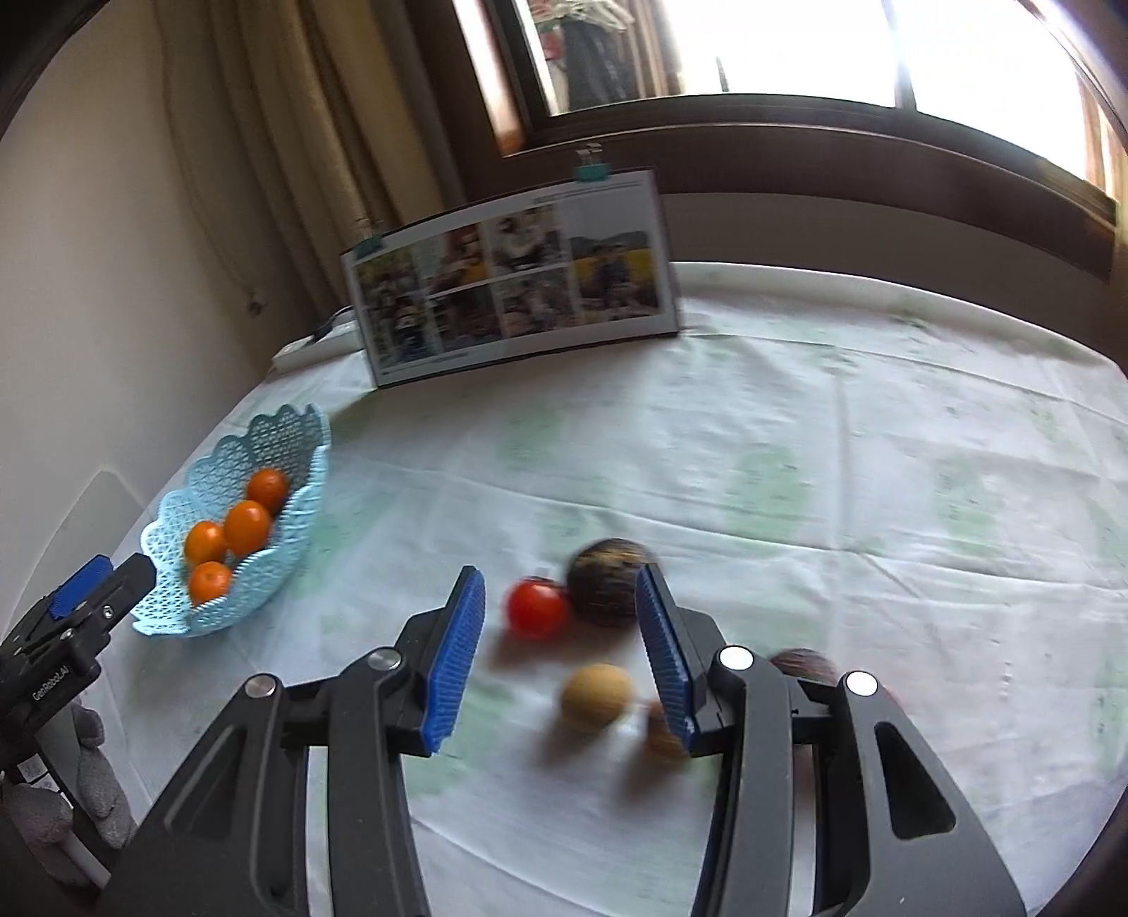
Pushing the white power strip over toward the dark round fruit seen at (601, 574): left or right, camera view?
Answer: right
If this photo were printed on thin paper and held up to a light, would the tomato seen at (534, 603) look to the right or left of the white power strip when seen from the front?
Answer: right
If the picture were mirrored top-to-bottom, would the white power strip then sit nearer the bottom edge than the tomato seen at (534, 603)?
Answer: yes
Between the light blue lattice basket seen at (287, 441) and the image centre, which has the larger pixel x-coordinate, the object or the centre?
Answer: the centre
The light blue lattice basket seen at (287, 441) lands on which side, left or right, if the image is flipped top-to-bottom?
Answer: left
Someone says the white power strip is nearer to the camera than the tomato seen at (534, 603). Are they right?
Answer: no
